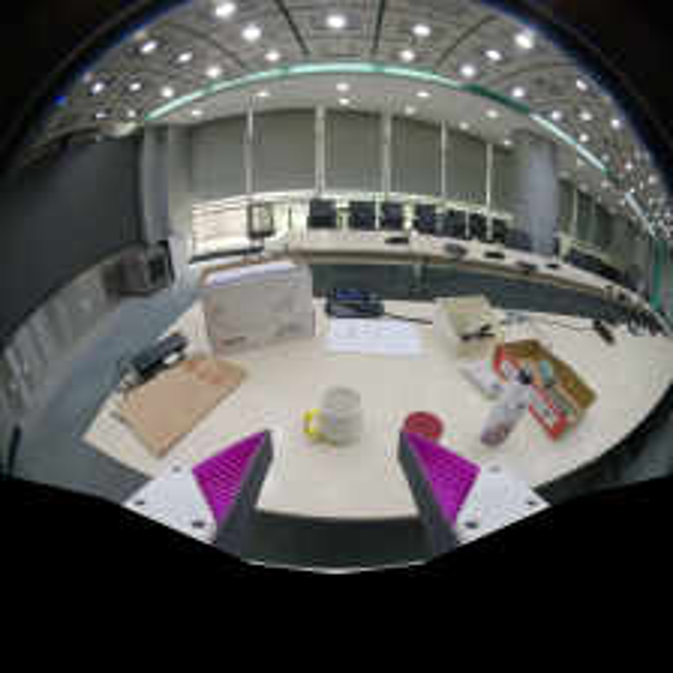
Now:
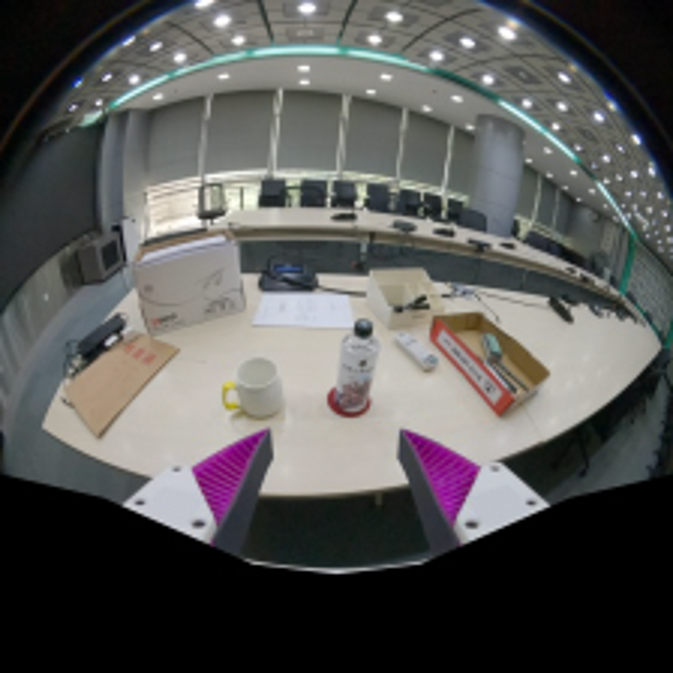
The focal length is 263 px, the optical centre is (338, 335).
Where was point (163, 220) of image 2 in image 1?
[210, 238]
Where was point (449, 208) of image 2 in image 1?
[494, 229]
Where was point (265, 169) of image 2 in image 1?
[313, 190]
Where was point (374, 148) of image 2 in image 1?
[418, 168]
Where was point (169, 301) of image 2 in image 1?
[238, 324]
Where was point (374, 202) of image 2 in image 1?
[421, 224]
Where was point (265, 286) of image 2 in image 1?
[332, 312]
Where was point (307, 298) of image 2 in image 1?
[376, 325]
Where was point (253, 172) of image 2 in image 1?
[301, 193]
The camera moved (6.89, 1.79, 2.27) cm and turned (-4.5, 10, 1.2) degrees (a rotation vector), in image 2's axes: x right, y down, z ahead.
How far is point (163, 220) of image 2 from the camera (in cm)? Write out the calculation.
In image 1: (210, 238)
Lens distortion: too large to triangulate
Depth ≈ 402.8 cm
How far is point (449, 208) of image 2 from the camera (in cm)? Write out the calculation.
In image 1: (494, 229)
Lens distortion: too large to triangulate
Depth ≈ 558.4 cm
